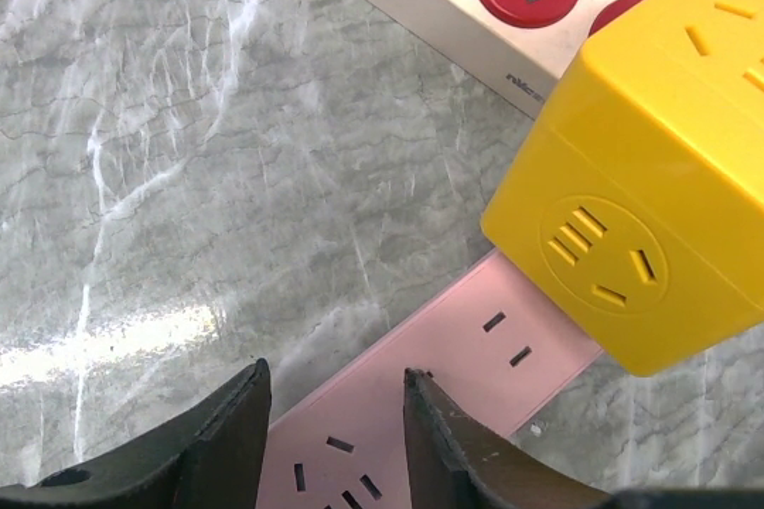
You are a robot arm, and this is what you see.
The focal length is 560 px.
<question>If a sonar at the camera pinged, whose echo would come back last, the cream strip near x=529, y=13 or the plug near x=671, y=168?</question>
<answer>The cream strip</answer>
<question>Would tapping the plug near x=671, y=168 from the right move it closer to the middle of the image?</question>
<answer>Yes</answer>
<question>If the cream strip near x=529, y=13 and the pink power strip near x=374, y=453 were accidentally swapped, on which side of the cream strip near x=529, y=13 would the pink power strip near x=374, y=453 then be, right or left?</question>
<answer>Right</answer>
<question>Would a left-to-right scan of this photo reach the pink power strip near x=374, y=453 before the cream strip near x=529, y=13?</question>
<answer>Yes</answer>
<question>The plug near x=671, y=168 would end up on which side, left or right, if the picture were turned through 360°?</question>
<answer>Right</answer>
